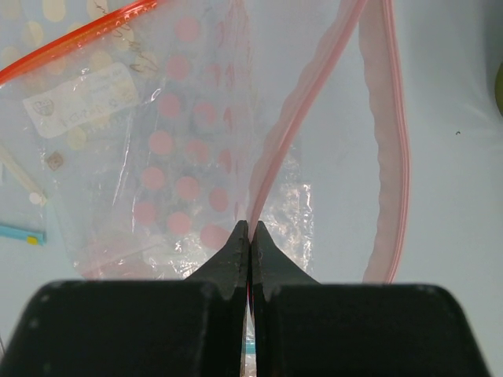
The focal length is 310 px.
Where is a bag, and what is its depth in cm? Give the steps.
Location: (165, 137)
Opposite edges: (34, 140), (406, 140)
Apparent size = 406 - 34 = 372 px
Actual size ~ 43.4 cm
Distance from the camera = focal length * actual size / apparent size = 310 * 43.4 / 372 = 36.2 cm
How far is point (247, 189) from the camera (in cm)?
35.5
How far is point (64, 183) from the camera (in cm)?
38.5
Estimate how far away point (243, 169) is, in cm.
35.3
